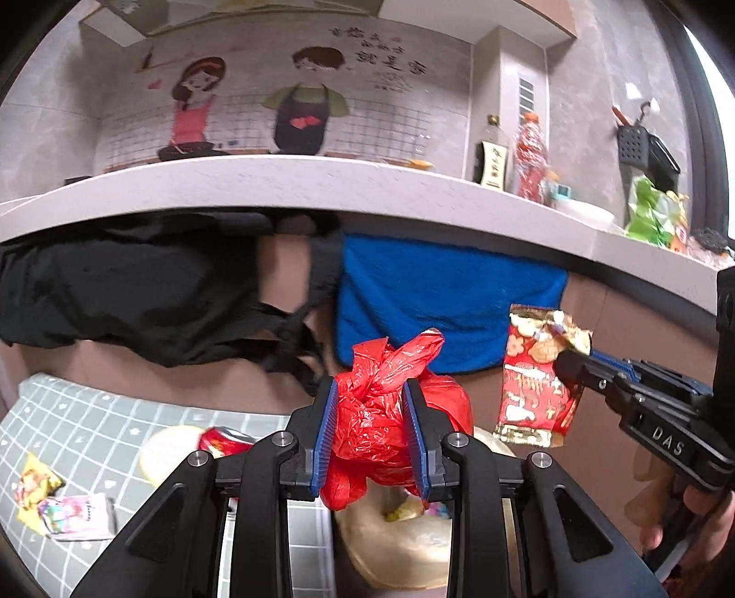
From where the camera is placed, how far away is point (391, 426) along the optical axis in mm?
115

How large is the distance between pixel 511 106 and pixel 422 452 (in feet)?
2.990

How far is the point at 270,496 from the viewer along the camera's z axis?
2.14 inches

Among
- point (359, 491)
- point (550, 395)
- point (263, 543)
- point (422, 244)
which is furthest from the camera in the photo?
point (422, 244)

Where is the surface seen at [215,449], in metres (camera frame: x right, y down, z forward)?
(-0.166, 0.150, 0.246)

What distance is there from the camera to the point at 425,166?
1.656 feet

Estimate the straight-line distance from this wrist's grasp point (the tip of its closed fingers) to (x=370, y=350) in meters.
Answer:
0.021

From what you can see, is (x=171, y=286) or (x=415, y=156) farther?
(x=415, y=156)

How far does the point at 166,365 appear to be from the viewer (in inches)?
11.27

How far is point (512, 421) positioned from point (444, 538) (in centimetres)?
17.3

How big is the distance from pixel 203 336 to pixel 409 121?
0.840 metres

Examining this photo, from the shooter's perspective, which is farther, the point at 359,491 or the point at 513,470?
the point at 359,491

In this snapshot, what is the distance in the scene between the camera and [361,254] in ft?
0.984

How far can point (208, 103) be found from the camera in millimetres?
605

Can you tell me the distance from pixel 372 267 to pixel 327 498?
0.239 metres

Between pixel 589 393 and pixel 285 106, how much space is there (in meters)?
1.029

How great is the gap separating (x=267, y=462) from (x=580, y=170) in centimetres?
88.7

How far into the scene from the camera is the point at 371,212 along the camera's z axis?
0.273 metres

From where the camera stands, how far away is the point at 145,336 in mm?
255

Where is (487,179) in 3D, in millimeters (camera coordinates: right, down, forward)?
(288, -319, 588)

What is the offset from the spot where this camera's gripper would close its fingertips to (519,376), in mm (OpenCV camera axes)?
(97, 7, 29)

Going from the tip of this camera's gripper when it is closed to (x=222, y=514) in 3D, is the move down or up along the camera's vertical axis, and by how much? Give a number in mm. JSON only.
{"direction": "down", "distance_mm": 24}

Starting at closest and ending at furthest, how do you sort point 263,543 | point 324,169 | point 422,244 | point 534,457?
point 263,543, point 534,457, point 324,169, point 422,244

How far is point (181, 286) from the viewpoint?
259 millimetres

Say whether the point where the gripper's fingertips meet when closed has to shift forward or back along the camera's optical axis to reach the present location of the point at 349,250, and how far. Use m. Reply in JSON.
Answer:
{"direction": "forward", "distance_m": 0.166}

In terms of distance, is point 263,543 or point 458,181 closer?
point 263,543

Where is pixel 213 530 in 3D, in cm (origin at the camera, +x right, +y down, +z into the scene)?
(-4.0, 5.6, 4.7)
